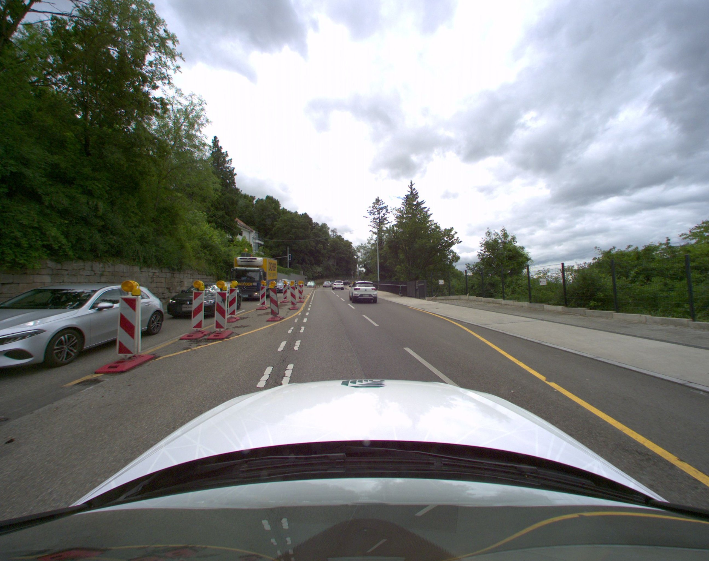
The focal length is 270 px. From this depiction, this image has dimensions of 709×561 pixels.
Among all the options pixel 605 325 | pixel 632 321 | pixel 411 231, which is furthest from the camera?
pixel 411 231

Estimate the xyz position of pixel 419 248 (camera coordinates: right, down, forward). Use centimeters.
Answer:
(559, -277, 2463)

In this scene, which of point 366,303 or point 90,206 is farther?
point 366,303

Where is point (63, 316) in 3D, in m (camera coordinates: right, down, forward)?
(-5.44, 0.68, 4.87)

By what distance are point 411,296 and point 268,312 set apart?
1422 cm

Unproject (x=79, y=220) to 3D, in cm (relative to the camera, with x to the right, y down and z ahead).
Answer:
(-1024, -209, 969)

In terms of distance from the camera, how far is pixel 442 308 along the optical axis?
46.8 ft

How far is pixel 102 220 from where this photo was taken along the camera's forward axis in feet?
34.6

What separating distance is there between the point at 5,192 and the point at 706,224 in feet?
106

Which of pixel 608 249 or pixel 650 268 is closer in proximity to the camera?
pixel 650 268

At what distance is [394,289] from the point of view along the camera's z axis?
95.4 ft

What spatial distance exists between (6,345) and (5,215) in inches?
233

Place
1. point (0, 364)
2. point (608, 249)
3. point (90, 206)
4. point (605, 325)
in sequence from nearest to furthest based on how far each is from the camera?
point (0, 364) < point (605, 325) < point (90, 206) < point (608, 249)

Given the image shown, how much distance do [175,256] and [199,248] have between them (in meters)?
4.83

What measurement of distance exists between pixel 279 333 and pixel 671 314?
1282 cm

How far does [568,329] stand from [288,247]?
77864 mm

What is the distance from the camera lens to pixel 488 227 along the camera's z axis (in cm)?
2134

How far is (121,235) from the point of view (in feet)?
38.0

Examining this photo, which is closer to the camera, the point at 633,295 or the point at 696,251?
the point at 633,295

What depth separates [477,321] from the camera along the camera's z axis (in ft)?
32.8

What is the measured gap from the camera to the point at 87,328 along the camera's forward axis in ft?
17.5

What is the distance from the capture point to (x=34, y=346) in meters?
4.37

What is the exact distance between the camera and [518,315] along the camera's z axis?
1089 centimetres
